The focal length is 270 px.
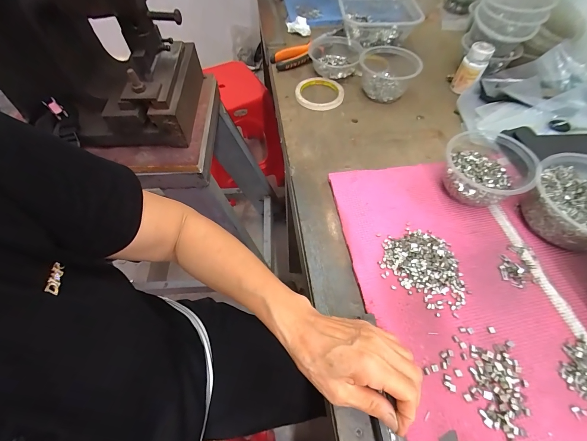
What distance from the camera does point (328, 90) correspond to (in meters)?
0.555

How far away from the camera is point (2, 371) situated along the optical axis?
15.5cm

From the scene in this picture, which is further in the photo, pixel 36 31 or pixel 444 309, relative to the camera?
pixel 36 31

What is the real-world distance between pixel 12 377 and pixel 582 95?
0.847m

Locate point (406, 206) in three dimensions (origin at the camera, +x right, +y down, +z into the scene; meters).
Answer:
(0.168, -0.021, 0.405)

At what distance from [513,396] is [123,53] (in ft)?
2.657

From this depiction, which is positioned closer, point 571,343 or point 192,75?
point 571,343

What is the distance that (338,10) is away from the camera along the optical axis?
0.669m

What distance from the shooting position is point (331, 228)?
398 millimetres

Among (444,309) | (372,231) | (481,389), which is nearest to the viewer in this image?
(481,389)

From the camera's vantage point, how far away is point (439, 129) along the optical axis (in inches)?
19.79

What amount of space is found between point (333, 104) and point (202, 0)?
0.718m

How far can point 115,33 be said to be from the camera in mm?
503

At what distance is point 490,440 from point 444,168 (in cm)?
35.0

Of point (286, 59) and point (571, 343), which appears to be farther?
point (286, 59)

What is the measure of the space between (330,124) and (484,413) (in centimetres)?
46.2

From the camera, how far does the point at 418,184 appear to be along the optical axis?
0.426 m

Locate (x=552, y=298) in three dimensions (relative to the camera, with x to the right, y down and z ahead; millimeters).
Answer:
(317, 95, 333)

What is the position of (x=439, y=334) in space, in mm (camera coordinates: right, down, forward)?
(166, 130, 311)

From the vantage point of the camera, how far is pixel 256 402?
16.06 inches

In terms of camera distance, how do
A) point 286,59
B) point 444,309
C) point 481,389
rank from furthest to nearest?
point 286,59
point 444,309
point 481,389

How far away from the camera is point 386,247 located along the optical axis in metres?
0.367

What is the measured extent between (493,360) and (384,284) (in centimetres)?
13.3
